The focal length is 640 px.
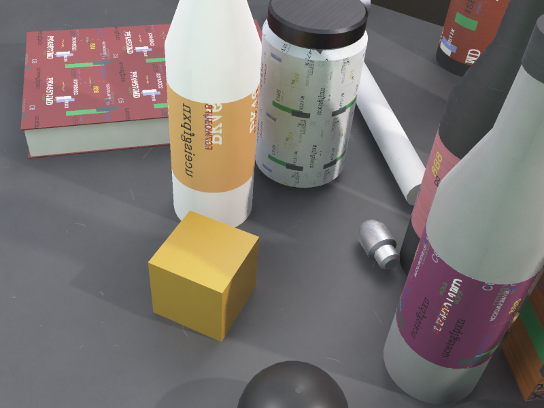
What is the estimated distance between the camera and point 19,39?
0.640 metres

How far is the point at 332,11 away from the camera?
428 mm

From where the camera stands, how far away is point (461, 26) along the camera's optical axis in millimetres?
615

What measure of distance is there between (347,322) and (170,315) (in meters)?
0.115

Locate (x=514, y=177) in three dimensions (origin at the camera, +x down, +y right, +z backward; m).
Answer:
(-0.011, 0.103, -0.271)

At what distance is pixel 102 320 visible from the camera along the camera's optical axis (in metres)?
0.407

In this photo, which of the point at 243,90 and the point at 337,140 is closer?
the point at 243,90

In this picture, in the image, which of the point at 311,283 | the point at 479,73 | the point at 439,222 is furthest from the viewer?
the point at 311,283

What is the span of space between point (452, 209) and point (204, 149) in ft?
0.588

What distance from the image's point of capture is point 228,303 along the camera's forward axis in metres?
0.386

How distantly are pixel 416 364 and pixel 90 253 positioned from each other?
0.763ft

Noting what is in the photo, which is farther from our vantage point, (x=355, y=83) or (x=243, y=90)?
(x=355, y=83)

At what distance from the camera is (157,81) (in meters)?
0.551

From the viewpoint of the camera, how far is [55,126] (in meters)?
0.497

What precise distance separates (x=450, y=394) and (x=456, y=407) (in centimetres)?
2.0

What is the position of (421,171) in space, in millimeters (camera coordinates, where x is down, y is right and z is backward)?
(-26, 116, -495)

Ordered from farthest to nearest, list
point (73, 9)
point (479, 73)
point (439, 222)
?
point (73, 9)
point (479, 73)
point (439, 222)

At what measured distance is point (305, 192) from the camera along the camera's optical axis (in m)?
0.506

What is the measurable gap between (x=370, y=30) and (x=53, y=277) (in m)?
0.443

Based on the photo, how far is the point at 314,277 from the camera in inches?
17.48

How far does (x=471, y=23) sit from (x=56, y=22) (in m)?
0.422

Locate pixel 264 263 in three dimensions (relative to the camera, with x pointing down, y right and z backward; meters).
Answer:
(0.042, -0.006, -0.450)

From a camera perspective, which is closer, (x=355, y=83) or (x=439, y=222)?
(x=439, y=222)
